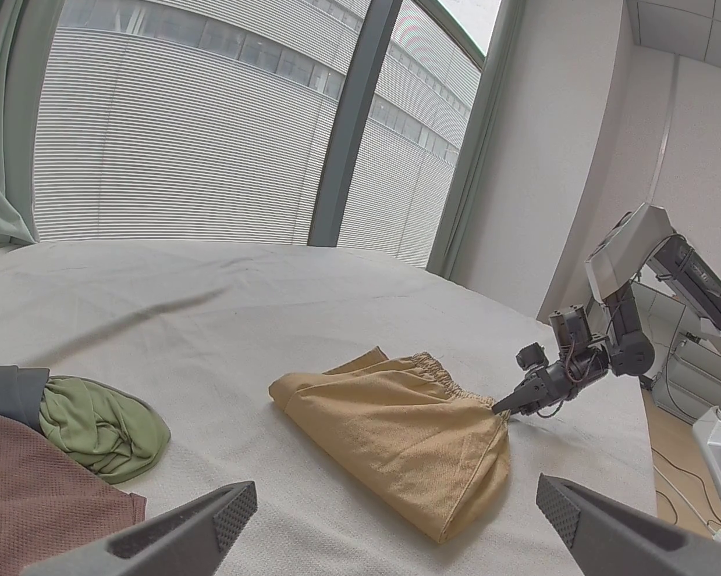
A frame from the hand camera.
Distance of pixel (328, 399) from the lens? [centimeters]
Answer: 31.5cm
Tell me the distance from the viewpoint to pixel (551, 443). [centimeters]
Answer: 35.8cm
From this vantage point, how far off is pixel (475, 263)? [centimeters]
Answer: 216.8cm
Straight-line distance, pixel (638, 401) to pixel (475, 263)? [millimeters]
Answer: 1680mm
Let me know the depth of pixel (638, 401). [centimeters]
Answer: 56.2cm
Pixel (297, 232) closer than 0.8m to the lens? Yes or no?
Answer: no
